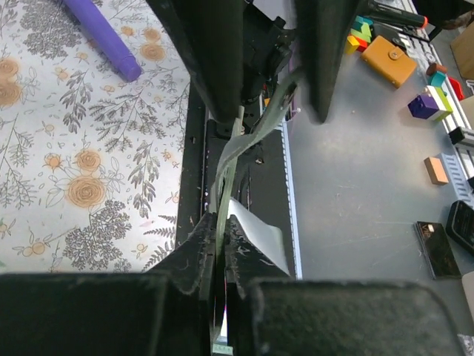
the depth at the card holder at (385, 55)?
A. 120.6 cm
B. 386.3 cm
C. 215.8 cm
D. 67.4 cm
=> D
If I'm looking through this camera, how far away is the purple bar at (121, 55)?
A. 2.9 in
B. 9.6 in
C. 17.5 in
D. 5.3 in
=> C
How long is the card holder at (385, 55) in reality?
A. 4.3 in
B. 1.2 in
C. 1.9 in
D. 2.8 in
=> A
